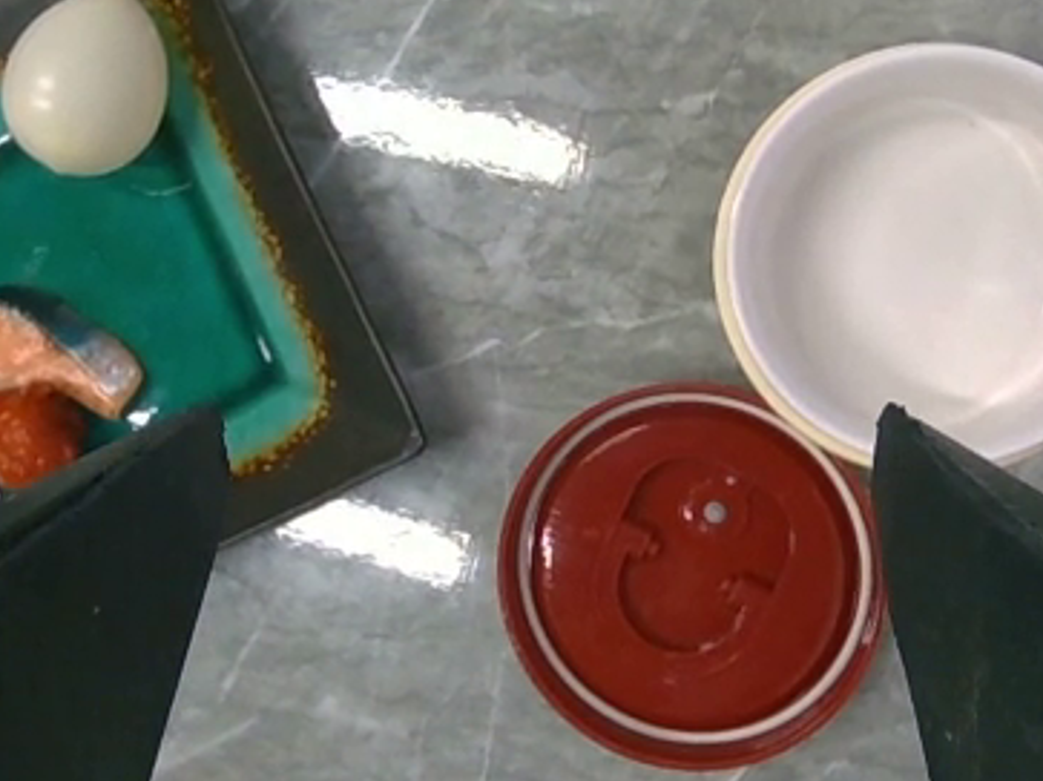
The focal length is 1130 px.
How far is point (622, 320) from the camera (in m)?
0.364
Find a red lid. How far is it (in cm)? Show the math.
Position in the image: (696, 567)
Edges: (535, 454), (840, 708)
Size in pixels = sqrt((840 - 535)^2 + (708 - 454)^2) = 397 px
Real size: about 12.0 cm
Distance = focal length * real size / size in pixels = 1130 * 12.0 / 397 = 34.2 cm
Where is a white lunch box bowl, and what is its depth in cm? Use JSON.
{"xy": [938, 242], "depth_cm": 32.9}
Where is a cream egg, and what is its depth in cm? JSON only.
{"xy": [84, 78], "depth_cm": 34.7}
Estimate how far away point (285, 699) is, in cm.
38.4
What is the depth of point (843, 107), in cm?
30.7
